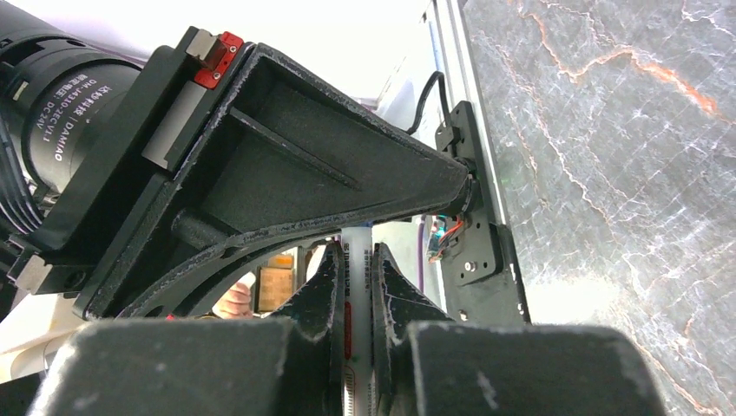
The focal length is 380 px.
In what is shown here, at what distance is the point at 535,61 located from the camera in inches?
12.93

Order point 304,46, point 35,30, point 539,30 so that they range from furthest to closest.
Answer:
point 304,46 > point 539,30 > point 35,30

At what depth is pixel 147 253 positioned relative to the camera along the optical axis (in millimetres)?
112

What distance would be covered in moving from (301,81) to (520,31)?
312mm

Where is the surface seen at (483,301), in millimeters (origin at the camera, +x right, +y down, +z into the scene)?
(113, 89, 362)

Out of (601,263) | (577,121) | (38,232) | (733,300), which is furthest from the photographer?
(577,121)

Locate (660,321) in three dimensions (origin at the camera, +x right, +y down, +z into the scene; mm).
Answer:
(168, 64, 212)

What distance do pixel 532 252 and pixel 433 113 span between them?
25.0 cm

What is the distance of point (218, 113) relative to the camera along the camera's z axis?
114 millimetres

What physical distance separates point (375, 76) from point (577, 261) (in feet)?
1.661

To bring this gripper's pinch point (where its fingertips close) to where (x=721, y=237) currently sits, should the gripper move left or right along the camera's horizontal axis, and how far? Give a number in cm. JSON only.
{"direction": "right", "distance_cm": 18.2}

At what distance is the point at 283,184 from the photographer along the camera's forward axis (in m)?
0.125

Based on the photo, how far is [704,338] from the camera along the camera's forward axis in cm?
19.2

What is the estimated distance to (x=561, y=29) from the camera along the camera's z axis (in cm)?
30.3

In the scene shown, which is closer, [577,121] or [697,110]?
[697,110]

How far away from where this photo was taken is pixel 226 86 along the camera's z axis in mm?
115

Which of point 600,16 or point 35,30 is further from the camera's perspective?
point 600,16

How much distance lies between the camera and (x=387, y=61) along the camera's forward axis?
64.5 cm

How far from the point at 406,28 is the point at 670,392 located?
55.2cm

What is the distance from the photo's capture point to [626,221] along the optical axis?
0.777ft

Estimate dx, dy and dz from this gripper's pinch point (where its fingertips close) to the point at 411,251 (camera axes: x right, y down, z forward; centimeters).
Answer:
(6.5, 4.2, 37.2)

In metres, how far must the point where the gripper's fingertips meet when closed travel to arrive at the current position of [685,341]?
0.188

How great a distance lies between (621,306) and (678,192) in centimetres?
7.6

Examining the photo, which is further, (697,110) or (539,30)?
(539,30)

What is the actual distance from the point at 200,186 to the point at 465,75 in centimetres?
38.7

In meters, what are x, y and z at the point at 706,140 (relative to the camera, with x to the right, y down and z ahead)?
(0.183, -0.037, 0.199)

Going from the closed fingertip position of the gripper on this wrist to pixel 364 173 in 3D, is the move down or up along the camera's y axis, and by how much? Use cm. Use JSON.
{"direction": "up", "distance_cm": 2.9}
